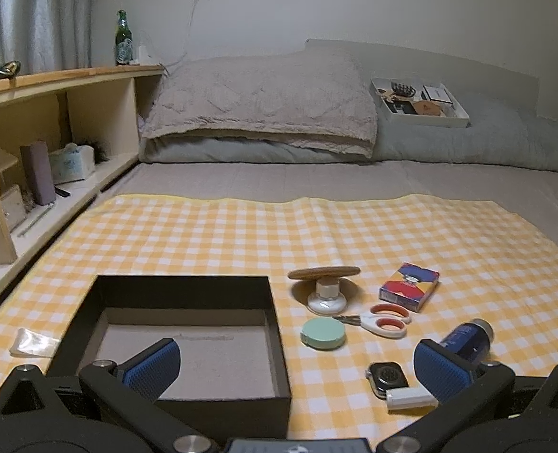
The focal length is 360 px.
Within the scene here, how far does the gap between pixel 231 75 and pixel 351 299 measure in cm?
85.6

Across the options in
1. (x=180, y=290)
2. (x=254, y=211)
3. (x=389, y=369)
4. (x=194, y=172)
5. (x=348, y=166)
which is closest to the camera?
(x=389, y=369)

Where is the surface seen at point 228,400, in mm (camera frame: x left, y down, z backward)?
(38, 127, -236)

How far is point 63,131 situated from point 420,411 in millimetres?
1223

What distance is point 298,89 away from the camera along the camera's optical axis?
40.78 inches

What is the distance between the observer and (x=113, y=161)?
100.1 cm

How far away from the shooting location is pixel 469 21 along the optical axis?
3.960 ft

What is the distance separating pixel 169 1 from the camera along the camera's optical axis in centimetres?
117.3

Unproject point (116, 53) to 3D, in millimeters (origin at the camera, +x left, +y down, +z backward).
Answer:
(658, -714, -1209)

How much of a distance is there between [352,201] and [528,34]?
140.7 centimetres

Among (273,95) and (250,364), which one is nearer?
(250,364)

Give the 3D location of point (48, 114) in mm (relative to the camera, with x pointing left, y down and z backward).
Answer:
(714, -362, -895)

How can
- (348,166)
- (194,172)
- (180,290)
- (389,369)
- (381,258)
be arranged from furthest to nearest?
(348,166) > (194,172) > (381,258) > (180,290) > (389,369)

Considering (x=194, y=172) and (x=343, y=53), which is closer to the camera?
(x=194, y=172)

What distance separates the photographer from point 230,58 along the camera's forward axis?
1.133 metres

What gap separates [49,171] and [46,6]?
68.7cm

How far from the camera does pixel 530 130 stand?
1.154 meters

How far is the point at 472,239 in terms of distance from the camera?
0.624 metres

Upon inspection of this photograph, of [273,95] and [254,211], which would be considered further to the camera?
[273,95]

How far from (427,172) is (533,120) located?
0.731m

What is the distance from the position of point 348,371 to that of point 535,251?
518mm

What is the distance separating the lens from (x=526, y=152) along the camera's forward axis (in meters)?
1.118

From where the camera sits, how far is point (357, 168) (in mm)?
1057
